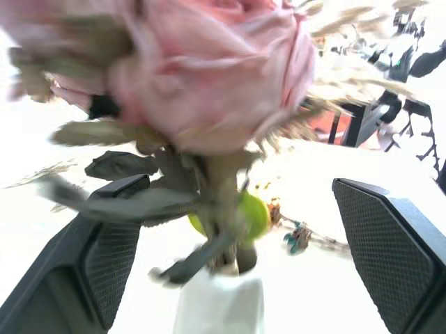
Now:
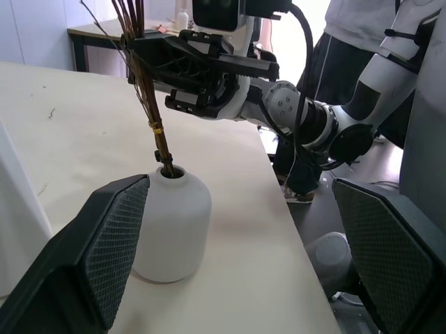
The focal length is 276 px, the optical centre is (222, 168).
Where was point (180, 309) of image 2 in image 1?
out of view
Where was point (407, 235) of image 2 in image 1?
on the gripper
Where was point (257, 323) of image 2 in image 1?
out of view
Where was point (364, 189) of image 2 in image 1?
on the gripper
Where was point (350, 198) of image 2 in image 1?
on the gripper
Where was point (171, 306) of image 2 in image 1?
out of view
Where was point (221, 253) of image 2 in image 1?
out of view
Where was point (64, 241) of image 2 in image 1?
on the gripper
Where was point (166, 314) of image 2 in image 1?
out of view
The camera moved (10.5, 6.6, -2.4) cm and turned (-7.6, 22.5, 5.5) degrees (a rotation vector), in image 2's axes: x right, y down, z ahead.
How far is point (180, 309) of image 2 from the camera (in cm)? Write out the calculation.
In image 1: out of view, so can't triangulate
Estimated depth ≈ 21.6 cm
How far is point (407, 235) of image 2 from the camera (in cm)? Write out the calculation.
In image 1: it moves with the camera, so can't triangulate
Estimated depth ≈ 6.5 cm
